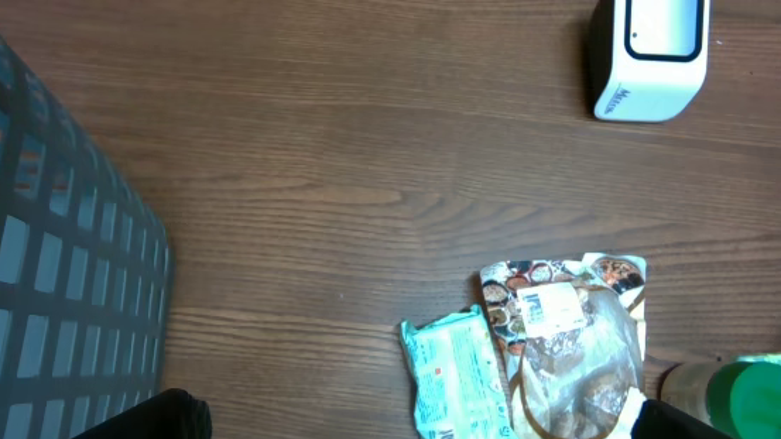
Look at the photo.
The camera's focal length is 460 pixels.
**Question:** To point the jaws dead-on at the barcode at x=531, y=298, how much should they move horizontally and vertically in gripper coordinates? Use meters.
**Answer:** 0.094 meters right; 0.124 meters down

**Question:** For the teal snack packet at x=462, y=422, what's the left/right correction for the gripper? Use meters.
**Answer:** 0.037 meters right

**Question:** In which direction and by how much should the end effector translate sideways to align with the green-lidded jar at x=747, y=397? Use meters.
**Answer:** 0.233 meters right

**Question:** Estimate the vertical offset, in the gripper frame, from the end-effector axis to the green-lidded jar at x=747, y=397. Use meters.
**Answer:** 0.157 meters down

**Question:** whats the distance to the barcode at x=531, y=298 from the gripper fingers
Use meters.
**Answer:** 0.295 meters

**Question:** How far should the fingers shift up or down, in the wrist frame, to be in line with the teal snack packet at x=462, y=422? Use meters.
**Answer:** 0.204 meters down

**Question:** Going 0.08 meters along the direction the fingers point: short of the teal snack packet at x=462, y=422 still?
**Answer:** Yes

